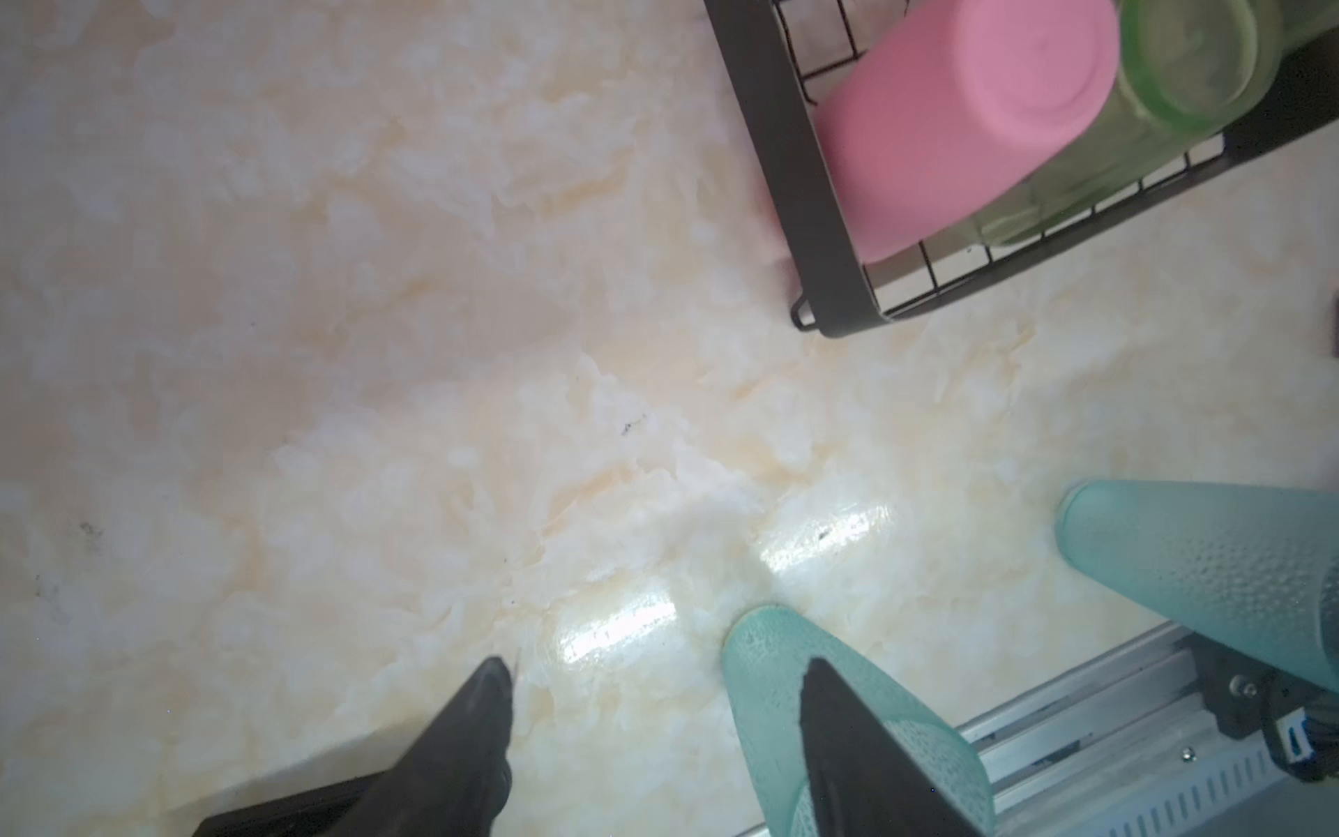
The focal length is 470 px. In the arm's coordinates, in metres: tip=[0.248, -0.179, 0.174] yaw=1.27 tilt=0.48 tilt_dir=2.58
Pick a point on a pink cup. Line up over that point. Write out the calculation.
Pink cup: at (978, 88)
Where the gripper would land: (606, 516)
Offset right in the image ~ 0.106 m
Offset up in the image ~ 0.143 m
Image right, in the arm's axes = (cos(yaw), sin(yaw)) = (cos(1.27), sin(1.27)) = (0.296, 0.955)
Image up, in the arm's axes = (-sin(yaw), cos(yaw)) = (-0.955, 0.296)
Move = offset right * image right + offset up * image up = 0.106 * (0.296, 0.955) + 0.143 * (-0.955, 0.296) = (-0.105, 0.144) m
Target = tip + move = (0.248, -0.179) + (-0.105, 0.144) = (0.143, -0.035) m
Distance to move = sqrt((-0.105)**2 + 0.144**2) = 0.178 m
Lined up before moving (within 0.02 m)? 0.178 >= 0.02, so no
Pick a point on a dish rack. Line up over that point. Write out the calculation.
Dish rack: at (853, 298)
Where the gripper would land: (606, 516)
Offset right in the image ~ 0.104 m
Offset up in the image ~ 0.099 m
Image right, in the arm's axes = (cos(yaw), sin(yaw)) = (cos(1.27), sin(1.27)) = (0.296, 0.955)
Image up, in the arm's axes = (-sin(yaw), cos(yaw)) = (-0.955, 0.296)
Move = offset right * image right + offset up * image up = 0.104 * (0.296, 0.955) + 0.099 * (-0.955, 0.296) = (-0.064, 0.129) m
Target = tip + move = (0.248, -0.179) + (-0.064, 0.129) = (0.184, -0.050) m
Distance to move = sqrt((-0.064)**2 + 0.129**2) = 0.144 m
Lined up before moving (within 0.02 m)? 0.144 >= 0.02, so no
